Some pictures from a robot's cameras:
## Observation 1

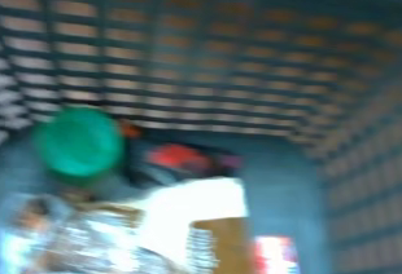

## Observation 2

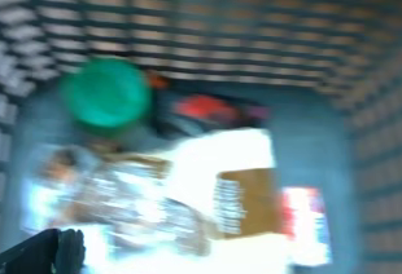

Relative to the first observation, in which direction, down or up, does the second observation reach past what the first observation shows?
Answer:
down
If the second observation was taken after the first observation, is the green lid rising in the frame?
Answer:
yes
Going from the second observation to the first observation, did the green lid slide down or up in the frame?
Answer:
down
